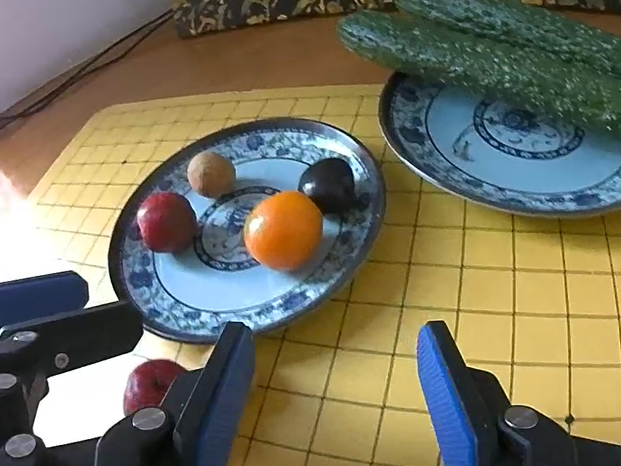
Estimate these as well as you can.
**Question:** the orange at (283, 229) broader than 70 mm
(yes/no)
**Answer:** No

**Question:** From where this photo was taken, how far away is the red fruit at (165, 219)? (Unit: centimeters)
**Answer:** 20.6 cm

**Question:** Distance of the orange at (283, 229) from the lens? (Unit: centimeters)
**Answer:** 18.3 cm

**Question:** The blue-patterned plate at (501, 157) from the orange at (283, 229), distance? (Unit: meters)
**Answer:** 0.123 m

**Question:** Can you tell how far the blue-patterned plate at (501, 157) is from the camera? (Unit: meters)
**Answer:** 0.226 m

